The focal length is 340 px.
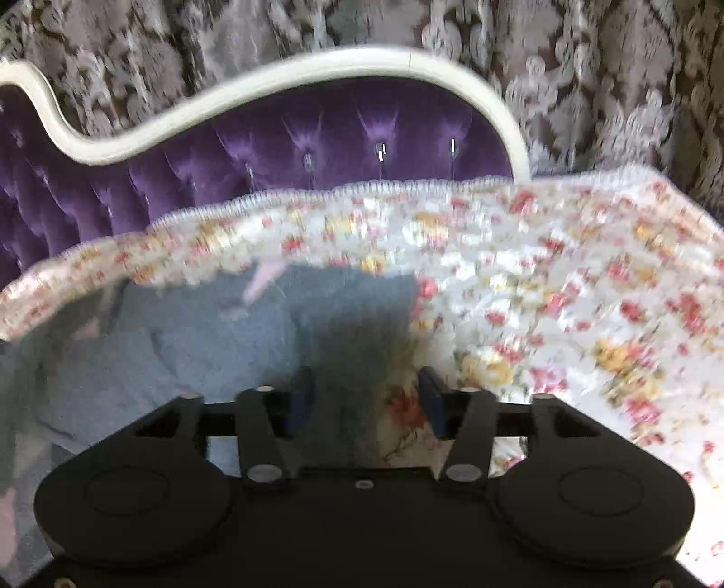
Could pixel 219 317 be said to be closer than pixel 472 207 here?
Yes

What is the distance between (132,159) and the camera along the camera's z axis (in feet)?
1.329

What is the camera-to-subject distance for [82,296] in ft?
0.893

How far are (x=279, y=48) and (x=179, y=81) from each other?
162 millimetres

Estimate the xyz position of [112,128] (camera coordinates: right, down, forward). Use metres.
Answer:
(-0.438, -0.292, 0.404)

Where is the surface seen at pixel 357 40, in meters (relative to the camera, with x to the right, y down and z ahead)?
(-0.013, -0.356, 0.367)

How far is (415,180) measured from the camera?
0.419m

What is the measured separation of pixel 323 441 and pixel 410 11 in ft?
1.595

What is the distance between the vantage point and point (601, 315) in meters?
0.189

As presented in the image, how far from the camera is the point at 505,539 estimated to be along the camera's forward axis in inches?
1.55

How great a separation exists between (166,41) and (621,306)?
0.622 metres

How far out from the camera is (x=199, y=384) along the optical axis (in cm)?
17.5

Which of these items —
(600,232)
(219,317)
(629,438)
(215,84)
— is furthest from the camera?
(215,84)

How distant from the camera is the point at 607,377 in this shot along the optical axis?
5.94 inches

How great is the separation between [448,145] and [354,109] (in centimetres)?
12.9

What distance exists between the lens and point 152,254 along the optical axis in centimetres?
33.2

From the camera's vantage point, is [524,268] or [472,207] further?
[472,207]

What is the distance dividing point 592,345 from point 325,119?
376 mm

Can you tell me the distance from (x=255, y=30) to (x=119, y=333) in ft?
1.348

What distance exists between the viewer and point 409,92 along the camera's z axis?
36.8 cm

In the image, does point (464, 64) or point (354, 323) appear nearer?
point (354, 323)

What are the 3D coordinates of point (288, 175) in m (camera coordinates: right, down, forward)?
(-0.100, -0.158, 0.410)

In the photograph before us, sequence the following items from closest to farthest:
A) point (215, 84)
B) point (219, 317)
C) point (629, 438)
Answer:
point (629, 438)
point (219, 317)
point (215, 84)
